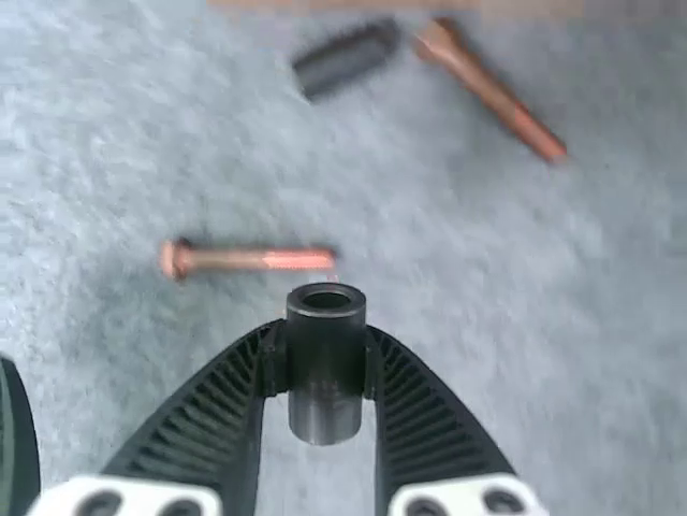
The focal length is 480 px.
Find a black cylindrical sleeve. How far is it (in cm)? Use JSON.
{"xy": [324, 375], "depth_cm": 11.8}
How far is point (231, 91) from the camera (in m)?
0.20
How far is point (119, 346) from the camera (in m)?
0.23
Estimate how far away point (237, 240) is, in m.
0.22
